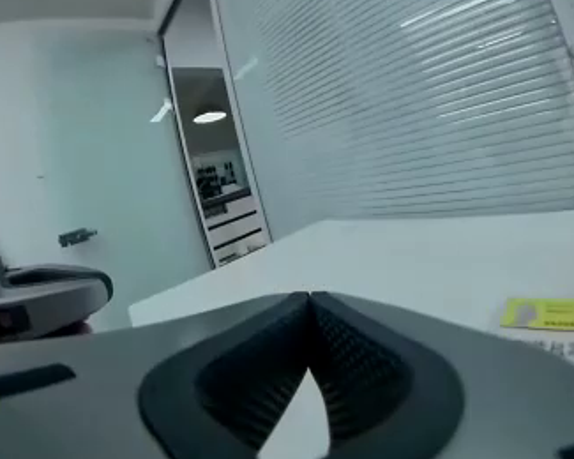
- The point at (392, 136) — depth?
- 22.7 inches
- Q: distance between the point at (389, 41) and the point at (352, 145)?
- 11.2 inches
- Quick sanity check: the point at (352, 145) more than 48 inches out from the camera?
- no
- Depth of the point at (136, 223) from the viewer?
- 60.5 inches
